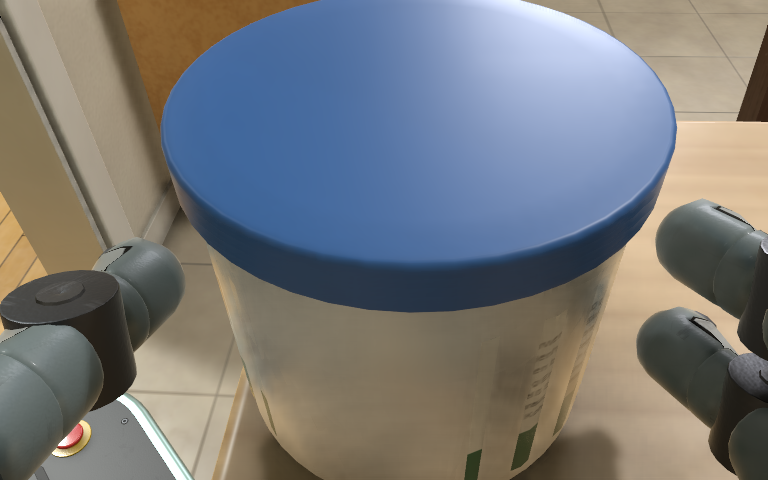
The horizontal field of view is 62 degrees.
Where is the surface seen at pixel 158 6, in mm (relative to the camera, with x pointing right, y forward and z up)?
(-382, 1072, 395)

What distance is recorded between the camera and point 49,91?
2.987 feet

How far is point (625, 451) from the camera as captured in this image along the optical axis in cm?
13.9

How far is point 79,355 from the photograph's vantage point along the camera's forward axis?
0.098 meters

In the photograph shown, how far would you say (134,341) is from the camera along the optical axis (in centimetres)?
11.5

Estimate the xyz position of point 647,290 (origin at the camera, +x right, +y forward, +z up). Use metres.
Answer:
(0.072, 0.173, -0.014)

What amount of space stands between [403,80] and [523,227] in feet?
0.135

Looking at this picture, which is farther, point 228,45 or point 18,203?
point 18,203

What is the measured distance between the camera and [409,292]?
0.081 m

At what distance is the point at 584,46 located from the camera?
4.61 inches

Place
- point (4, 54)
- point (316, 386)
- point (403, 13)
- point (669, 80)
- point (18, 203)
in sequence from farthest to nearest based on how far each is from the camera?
point (669, 80) > point (18, 203) > point (4, 54) > point (403, 13) > point (316, 386)

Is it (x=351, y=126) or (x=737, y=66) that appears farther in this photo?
(x=737, y=66)

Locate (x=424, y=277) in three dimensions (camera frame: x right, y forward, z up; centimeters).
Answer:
(0.5, 7.9, -0.5)

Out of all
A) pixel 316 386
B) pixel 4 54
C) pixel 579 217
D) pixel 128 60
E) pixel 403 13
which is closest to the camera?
pixel 579 217

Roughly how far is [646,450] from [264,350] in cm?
8.8

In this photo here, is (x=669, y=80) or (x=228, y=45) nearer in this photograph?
(x=228, y=45)

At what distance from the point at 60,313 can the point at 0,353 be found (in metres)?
0.011

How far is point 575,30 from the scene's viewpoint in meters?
0.122

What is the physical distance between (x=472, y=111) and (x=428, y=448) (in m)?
0.059

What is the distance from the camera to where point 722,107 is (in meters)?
1.653

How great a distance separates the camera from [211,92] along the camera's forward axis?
109 millimetres

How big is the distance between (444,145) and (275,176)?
2.6 cm

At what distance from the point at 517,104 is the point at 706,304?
100 millimetres
